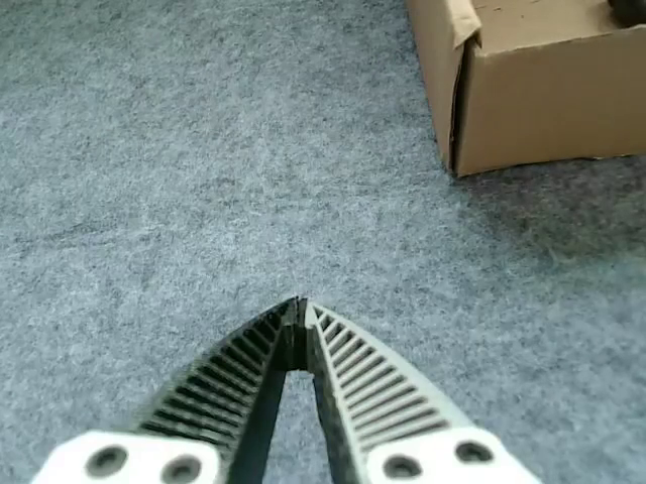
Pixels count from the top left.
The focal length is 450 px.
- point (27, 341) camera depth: 7.0 inches
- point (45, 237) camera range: 7.8 inches
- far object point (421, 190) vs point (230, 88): Point (230, 88)
